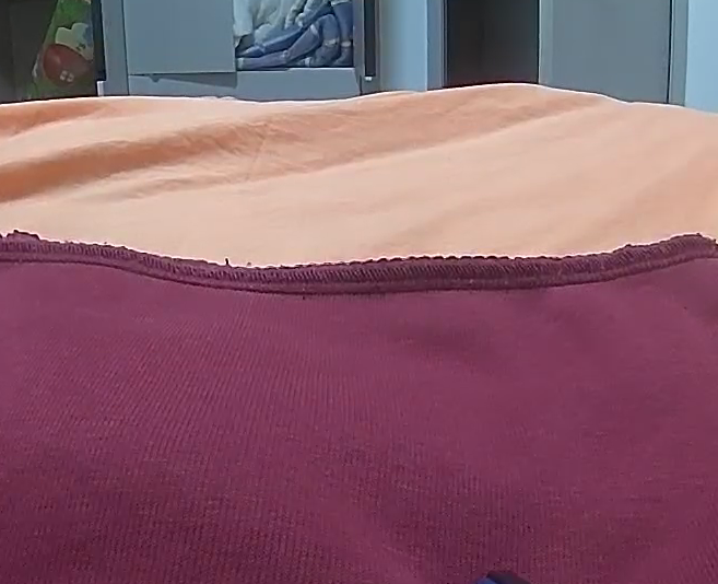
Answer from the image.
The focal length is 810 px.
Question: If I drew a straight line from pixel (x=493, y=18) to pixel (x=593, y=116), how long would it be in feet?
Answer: 12.7ft.

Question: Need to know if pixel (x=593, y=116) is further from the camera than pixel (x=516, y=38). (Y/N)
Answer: N.

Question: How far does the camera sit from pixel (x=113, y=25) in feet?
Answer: 8.4ft.

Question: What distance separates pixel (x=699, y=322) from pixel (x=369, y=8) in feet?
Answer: 8.6ft.

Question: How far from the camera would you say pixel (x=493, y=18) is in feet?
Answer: 13.7ft.

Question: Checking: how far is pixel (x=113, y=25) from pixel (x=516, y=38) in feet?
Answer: 7.7ft.

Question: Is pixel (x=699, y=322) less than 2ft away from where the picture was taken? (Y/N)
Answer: Y.

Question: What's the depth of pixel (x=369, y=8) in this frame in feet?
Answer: 8.7ft.

